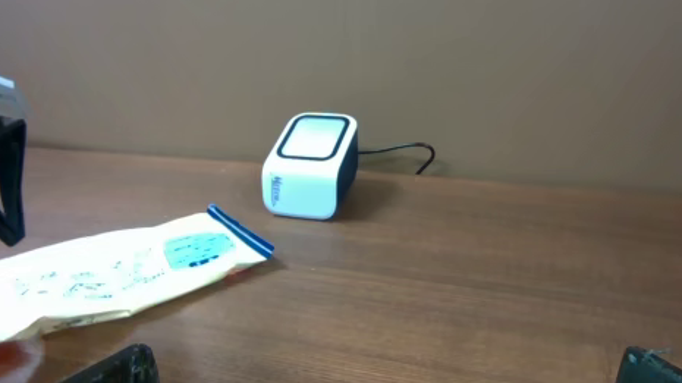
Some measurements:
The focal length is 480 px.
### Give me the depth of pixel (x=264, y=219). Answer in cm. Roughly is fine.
It's 54cm away.

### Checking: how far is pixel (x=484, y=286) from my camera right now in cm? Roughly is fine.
It's roughly 40cm from the lens.

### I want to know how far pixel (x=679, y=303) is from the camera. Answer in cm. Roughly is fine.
Approximately 36cm.

